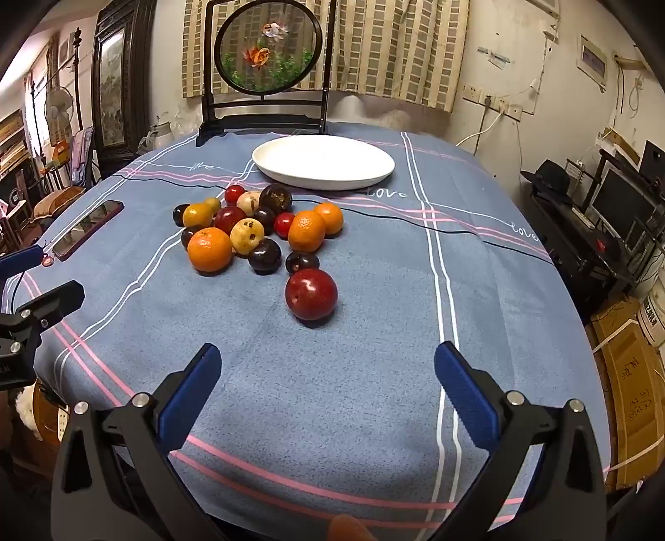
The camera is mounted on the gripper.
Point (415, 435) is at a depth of 139 mm.
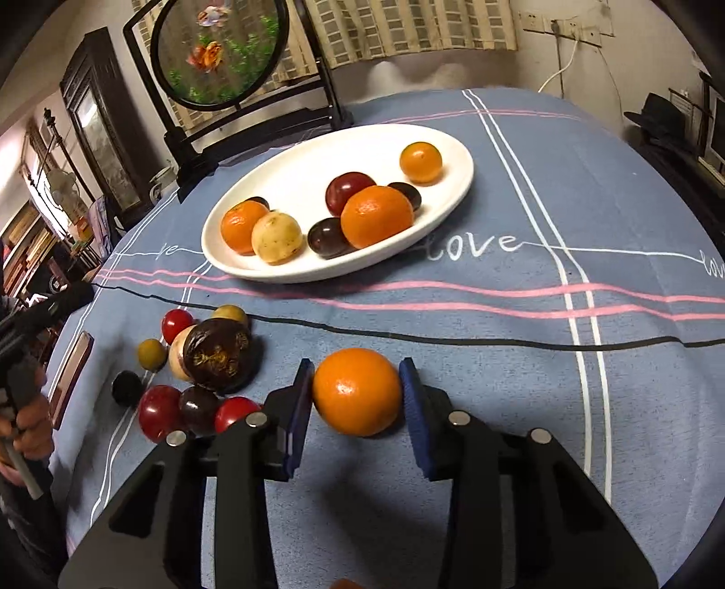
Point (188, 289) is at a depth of 235 mm.
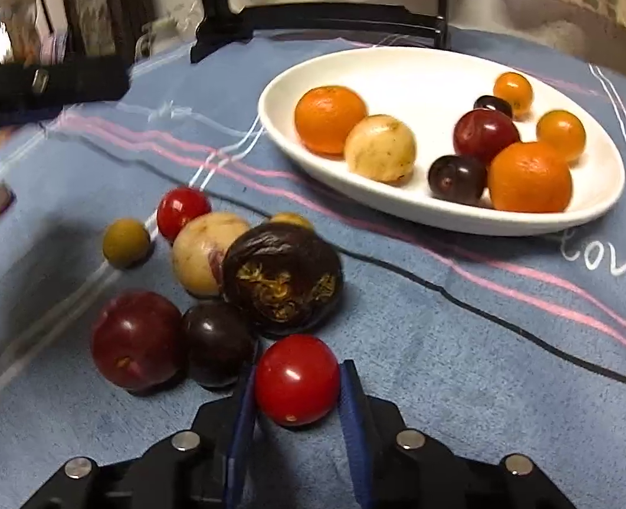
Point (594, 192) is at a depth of 170 mm.
